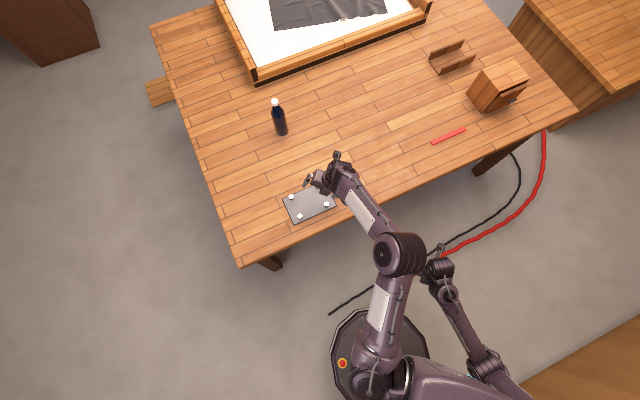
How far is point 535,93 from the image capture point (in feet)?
4.613

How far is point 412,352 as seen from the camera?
5.026 ft

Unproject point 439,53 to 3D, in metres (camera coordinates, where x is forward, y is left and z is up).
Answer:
(1.439, -0.584, 0.715)

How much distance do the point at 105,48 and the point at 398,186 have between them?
279.6 centimetres

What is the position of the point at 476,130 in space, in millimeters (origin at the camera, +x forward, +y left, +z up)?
(1347, -715, 318)

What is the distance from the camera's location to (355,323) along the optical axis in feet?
5.181

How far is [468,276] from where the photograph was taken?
189.9 cm

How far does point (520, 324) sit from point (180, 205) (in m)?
2.340

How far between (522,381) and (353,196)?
1.796 meters

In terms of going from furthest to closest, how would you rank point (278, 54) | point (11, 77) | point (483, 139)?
point (11, 77) > point (278, 54) > point (483, 139)

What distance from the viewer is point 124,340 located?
5.918 feet

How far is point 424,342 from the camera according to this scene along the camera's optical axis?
1548mm

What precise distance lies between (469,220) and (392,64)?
118.2cm

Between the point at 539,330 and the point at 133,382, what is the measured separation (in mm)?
2450

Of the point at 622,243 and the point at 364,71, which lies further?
the point at 622,243

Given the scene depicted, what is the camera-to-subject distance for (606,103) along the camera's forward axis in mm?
2130

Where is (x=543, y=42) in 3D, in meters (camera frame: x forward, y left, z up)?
(1.985, -1.506, 1.061)

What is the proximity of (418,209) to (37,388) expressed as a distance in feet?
8.462

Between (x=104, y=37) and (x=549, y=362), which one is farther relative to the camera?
(x=104, y=37)

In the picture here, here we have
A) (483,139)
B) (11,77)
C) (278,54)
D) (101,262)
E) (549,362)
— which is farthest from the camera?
(11,77)

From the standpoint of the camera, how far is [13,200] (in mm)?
2097

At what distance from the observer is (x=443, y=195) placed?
6.799 feet
